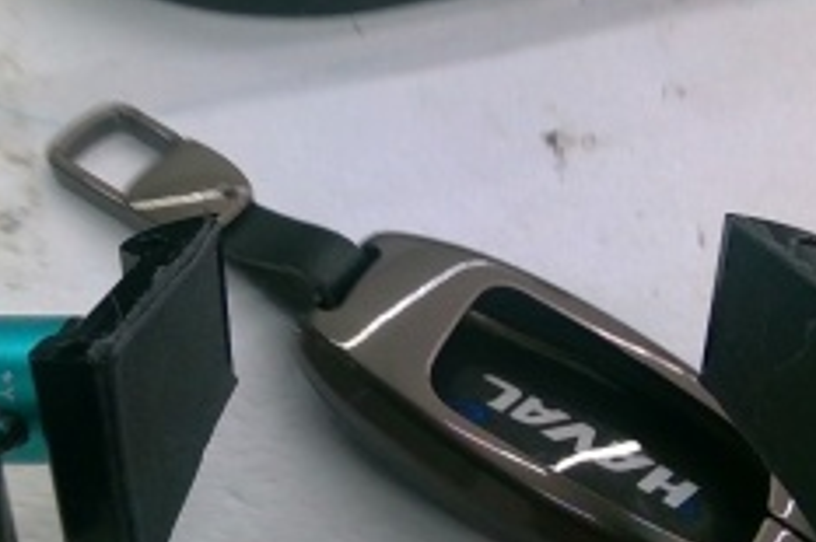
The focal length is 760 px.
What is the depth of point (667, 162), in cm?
17.6
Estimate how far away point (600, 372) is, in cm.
12.8
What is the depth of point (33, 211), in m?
0.147
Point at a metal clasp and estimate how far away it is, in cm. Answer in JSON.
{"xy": [187, 183], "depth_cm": 14.7}
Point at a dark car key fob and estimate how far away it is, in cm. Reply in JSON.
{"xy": [558, 431], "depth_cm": 11.9}
